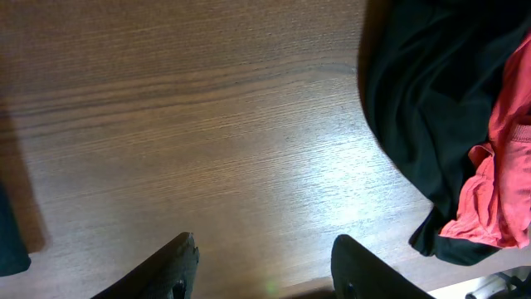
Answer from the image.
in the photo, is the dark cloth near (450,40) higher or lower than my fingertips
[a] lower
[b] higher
b
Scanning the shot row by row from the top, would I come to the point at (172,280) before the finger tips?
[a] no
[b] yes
a
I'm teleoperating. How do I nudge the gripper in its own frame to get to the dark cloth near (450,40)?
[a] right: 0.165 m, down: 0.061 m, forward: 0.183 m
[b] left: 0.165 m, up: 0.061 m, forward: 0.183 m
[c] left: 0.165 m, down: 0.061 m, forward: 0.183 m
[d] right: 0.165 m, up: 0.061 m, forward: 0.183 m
d
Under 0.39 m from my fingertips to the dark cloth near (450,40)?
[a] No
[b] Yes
b
